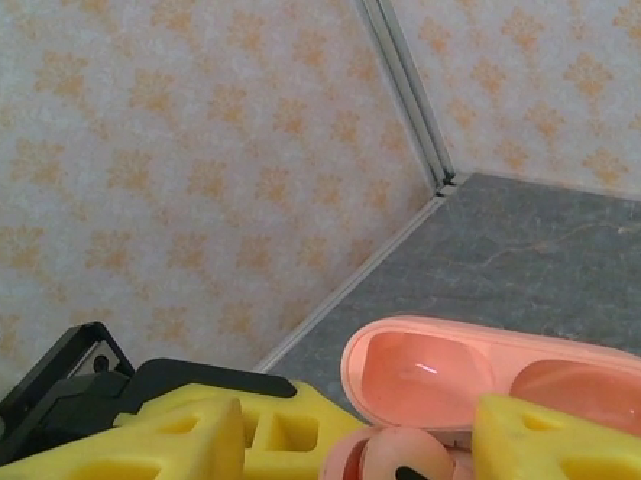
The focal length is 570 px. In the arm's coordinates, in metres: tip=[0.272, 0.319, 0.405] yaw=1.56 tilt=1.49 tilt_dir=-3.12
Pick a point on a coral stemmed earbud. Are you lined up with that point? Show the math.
Coral stemmed earbud: pixel (405, 474)
Spot straight below the gripper: (387, 465)
Error right in the image ≈ 0.002 m
Error up in the image ≈ -0.002 m
Image right, in the arm's axes = (cos(yaw), sin(yaw)) = (cos(1.56), sin(1.56)) = (0.011, 1.000)
Image up, in the arm's axes = (-sin(yaw), cos(yaw)) = (-1.000, 0.011)
Move = error right * image right + error up * image up = 0.002 * (0.011, 1.000) + (-0.002) * (-1.000, 0.011) = (0.002, 0.002) m
Target = tip + move = (0.272, 0.319) + (0.002, 0.002) = (0.274, 0.321) m
Distance to move = sqrt(0.002^2 + 0.002^2) = 0.003 m
Lined up (within 0.02 m)? 0.003 < 0.02, so yes
